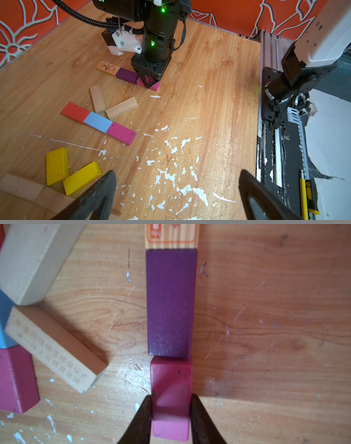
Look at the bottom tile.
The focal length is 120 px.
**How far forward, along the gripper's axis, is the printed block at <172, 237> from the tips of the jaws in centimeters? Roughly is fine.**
2

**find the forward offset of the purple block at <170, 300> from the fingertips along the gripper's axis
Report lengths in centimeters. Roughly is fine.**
1

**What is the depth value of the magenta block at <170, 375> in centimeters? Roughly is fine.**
8

